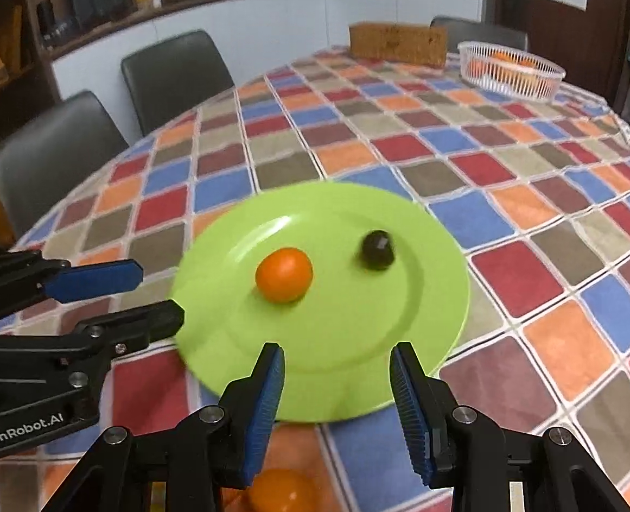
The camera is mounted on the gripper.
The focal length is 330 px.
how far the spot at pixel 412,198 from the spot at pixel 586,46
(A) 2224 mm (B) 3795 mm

(A) 2224 mm

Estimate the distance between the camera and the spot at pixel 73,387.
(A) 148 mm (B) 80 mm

(B) 80 mm

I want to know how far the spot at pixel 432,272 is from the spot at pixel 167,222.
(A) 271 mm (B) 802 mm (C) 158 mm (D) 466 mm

(A) 271 mm

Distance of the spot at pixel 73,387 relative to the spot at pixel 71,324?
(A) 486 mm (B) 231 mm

(B) 231 mm

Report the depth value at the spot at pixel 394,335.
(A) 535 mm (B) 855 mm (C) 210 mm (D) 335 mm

(C) 210 mm

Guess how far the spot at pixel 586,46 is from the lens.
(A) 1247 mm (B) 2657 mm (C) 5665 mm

(A) 1247 mm

